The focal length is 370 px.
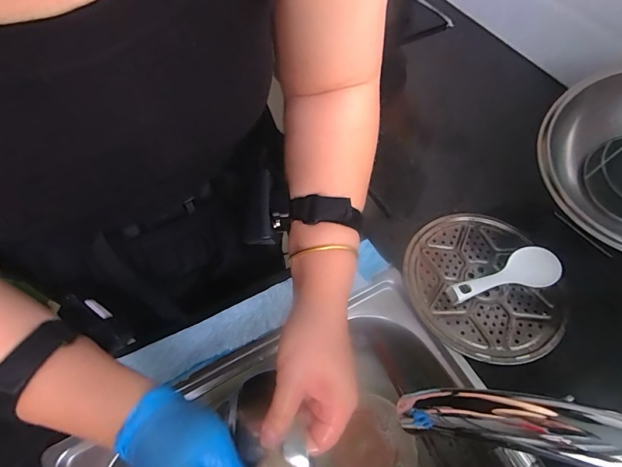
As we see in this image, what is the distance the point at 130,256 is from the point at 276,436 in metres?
0.24

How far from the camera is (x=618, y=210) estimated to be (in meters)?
0.55

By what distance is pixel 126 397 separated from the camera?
29.6cm

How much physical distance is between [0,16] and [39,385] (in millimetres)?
252

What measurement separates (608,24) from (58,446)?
1.10 meters

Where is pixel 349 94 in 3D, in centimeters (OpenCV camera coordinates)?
(3.5, -12.4, 34.1)

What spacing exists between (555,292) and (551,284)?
0.03 m

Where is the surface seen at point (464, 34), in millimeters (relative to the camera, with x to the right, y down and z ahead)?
(377, -484, 933)

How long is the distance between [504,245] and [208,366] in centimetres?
49.2

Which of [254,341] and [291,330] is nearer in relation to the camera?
[291,330]

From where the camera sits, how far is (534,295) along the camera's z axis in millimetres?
554

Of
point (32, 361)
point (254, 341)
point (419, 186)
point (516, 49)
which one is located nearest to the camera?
point (32, 361)

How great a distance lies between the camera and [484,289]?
1.793 ft

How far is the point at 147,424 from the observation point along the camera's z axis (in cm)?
28.6

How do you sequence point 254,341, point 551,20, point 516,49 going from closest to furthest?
point 254,341 → point 551,20 → point 516,49

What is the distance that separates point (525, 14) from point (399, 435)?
2.904ft

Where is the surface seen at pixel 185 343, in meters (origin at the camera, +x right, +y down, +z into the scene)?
(-0.176, 0.155, 0.521)

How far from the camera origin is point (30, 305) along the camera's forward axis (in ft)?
1.03

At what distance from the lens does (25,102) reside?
0.611ft

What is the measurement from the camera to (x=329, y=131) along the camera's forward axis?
0.34 meters

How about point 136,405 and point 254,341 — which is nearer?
point 136,405

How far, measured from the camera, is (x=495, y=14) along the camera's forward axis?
884 mm

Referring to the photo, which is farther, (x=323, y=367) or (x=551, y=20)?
(x=551, y=20)
